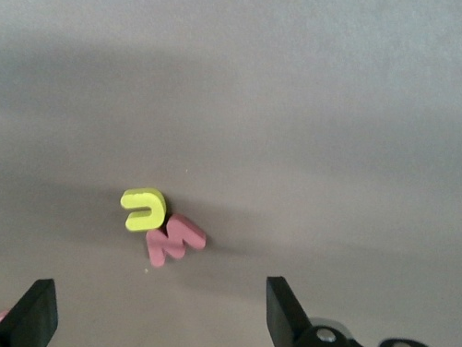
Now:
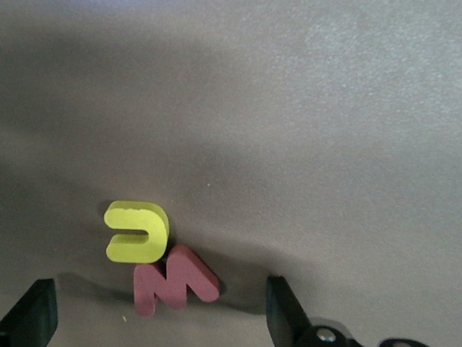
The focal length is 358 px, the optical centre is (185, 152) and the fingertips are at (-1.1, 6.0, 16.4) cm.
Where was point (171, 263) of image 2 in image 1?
[170, 226]
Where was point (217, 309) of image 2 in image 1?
[208, 254]
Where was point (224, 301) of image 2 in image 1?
[212, 248]
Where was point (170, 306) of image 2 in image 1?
[174, 256]
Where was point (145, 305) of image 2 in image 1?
[157, 257]
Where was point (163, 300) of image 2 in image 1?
[169, 252]
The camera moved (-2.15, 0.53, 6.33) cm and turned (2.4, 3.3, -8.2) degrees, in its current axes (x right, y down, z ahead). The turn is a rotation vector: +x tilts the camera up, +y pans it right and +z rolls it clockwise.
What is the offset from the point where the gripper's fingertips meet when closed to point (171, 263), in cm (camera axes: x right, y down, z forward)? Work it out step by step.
Same point in image 1: (170, 226)
Lens distortion: small
With the camera's turn undone = (170, 226) rotated by (-2.4, -3.3, 8.2) degrees = (137, 238)
Disparity in x = 137 - 171 = -34 px
Pixels from centre = 137 - 185 = -48 px
Depth = (focal length × move right - pixels from centre × move ahead) / disparity = (358 × (-2.15) - (-48) × 6.33) / (-34) = (-769.7 - (-303.84)) / (-34) = -465.86 / (-34) = 13.7 cm
Right of the camera = (x - centre x) × depth / focal length = (171 - 185) × 13.7 / 358 = -0.5 cm
Down from the camera = (y - centre y) × depth / focal length = (263 - 152) × 13.7 / 358 = 4.2 cm
Offset = (right, down, depth) - fingertips = (-0.5, 4.2, 13.7) - (-1.1, 6.0, 16.4) = (0.6, -1.8, -2.7) cm
Is that point where the fingertips would close? no
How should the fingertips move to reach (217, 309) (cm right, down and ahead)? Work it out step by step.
Same point in image 1: (208, 254)
Lens distortion: small
With the camera's turn undone = (208, 254) rotated by (-2.4, -3.3, 8.2) degrees = (172, 271)
Disparity in x = 172 - 217 = -45 px
Pixels from centre = 172 - 185 = -13 px
Depth = (focal length × move right - pixels from centre × move ahead) / disparity = (358 × (-2.15) - (-13) × 6.33) / (-45) = (-769.7 - (-82.29)) / (-45) = -687.41 / (-45) = 15.3 cm
Right of the camera = (x - centre x) × depth / focal length = (217 - 185) × 15.3 / 358 = 1.4 cm
Down from the camera = (y - centre y) × depth / focal length = (309 - 152) × 15.3 / 358 = 6.7 cm
Offset = (right, down, depth) - fingertips = (1.4, 6.7, 15.3) - (-1.1, 6.0, 16.4) = (2.5, 0.7, -1.1) cm
Is that point where the fingertips would close? maybe
